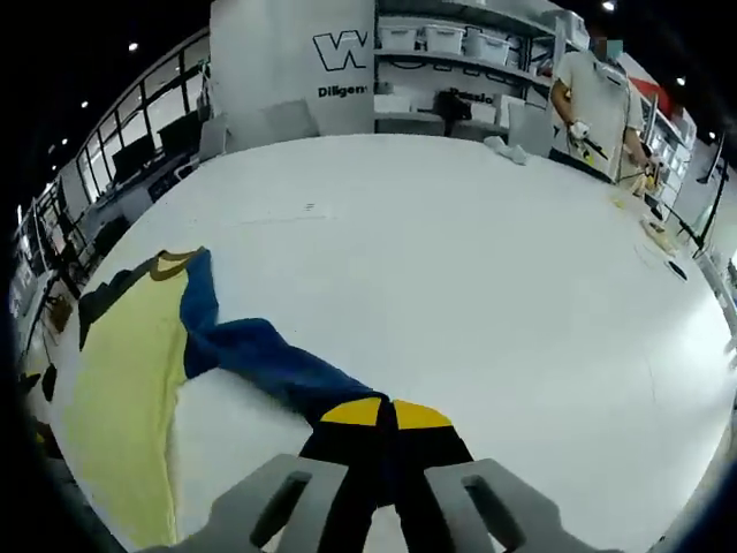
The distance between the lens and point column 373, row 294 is 255 mm.
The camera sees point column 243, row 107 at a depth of 1598 mm.
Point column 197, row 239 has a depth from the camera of 345 mm.
